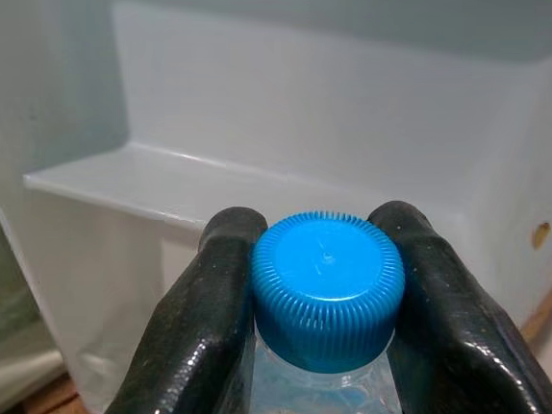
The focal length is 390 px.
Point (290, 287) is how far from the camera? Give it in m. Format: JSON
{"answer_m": 0.068}

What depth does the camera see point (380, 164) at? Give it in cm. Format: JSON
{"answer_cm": 23.6}

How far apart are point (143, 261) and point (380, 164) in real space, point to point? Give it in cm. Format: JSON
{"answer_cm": 25.7}

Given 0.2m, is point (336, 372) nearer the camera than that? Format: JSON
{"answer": true}

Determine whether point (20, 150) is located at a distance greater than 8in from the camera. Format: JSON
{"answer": true}

